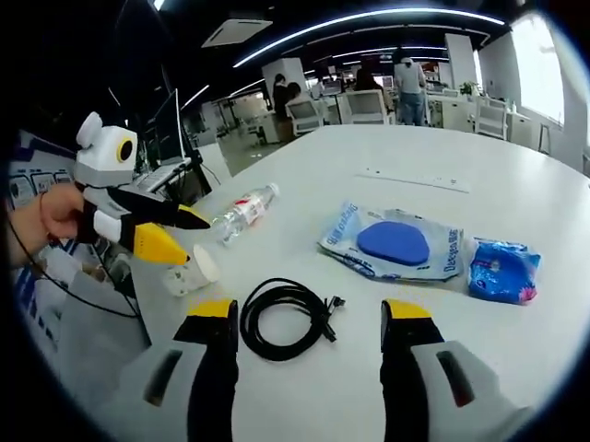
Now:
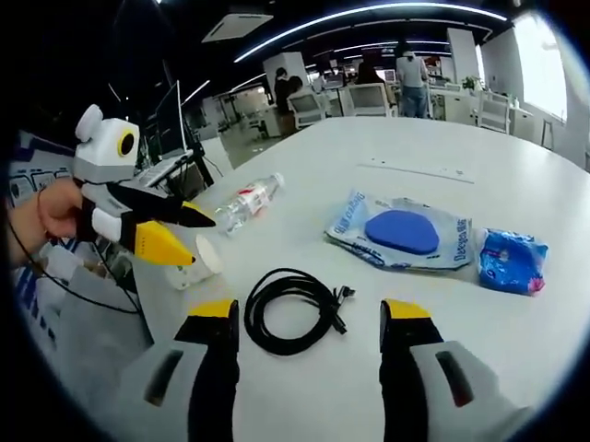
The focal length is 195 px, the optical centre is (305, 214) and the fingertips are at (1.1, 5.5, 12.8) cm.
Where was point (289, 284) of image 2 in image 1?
[283, 293]
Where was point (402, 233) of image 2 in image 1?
[393, 244]
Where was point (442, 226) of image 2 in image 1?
[433, 237]
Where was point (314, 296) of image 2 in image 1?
[306, 306]
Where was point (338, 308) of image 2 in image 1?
[329, 318]
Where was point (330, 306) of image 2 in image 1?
[321, 315]
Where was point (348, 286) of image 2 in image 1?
[338, 297]
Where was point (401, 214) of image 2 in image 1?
[393, 225]
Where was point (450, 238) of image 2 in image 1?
[441, 249]
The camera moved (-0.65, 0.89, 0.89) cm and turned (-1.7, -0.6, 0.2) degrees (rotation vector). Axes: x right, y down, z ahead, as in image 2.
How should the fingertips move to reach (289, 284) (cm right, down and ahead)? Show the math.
Same point in image 1: (283, 293)
Lens distortion: small
Without the rotation = (283, 293) rotated by (1.7, 0.6, -0.2) degrees = (286, 286)
Parallax in x = 286 - 289 = -3 px, too small to triangulate
Depth by eye: about 23.2 cm
Right of the camera: about -2.0 cm
Down from the camera: about 8.8 cm
From the fingertips = (right, down, depth) - fingertips = (-2.0, 8.8, 23.2) - (1.1, 5.5, 12.8) = (-3.1, 3.3, 10.4) cm
Between the fingers? no
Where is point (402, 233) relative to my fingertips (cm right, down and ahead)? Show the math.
Same point in image 1: (393, 244)
Lens distortion: small
Without the rotation = (393, 244) rotated by (1.7, 0.6, -0.2) degrees = (395, 238)
Parallax in x = 395 - 402 = -7 px, too small to triangulate
Depth by eye: about 24.8 cm
Right of the camera: about 13.6 cm
Down from the camera: about 2.7 cm
From the fingertips = (right, down, depth) - fingertips = (13.6, 2.7, 24.8) - (1.1, 5.5, 12.8) = (12.5, -2.8, 12.0) cm
Between the fingers? no
